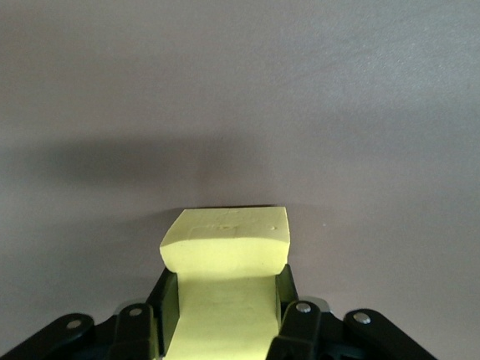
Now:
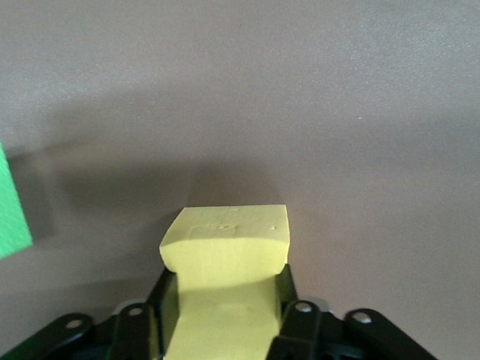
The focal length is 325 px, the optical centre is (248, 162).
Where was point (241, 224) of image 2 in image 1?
moved
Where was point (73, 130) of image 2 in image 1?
[64, 219]
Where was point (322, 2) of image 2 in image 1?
[297, 125]
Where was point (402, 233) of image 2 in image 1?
hidden
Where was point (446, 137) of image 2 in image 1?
[399, 245]
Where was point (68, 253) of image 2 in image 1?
hidden
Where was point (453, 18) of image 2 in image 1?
[411, 146]
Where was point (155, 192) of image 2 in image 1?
[139, 278]
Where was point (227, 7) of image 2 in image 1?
[211, 123]
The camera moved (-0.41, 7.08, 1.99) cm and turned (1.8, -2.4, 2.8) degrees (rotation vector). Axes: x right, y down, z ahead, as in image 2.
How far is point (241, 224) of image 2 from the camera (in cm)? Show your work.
In image 1: it moved, so can't triangulate
Depth by eye ~ 15.7 cm
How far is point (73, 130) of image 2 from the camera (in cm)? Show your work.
In image 1: (64, 219)
Lens distortion: small
With the camera's turn undone = (64, 219) rotated by (-1.8, 2.4, -2.8) degrees = (84, 237)
Parallax in y = 237 - 130 = 107 px
Pixels from centre = 237 - 162 = 75 px
Depth = (focal length * move down - pixels from centre * move ahead) / parallax = (325 * 7.08 - 75 * 1.99) / 107 = (2301 - 149.25) / 107 = 2151.75 / 107 = 20.1 cm
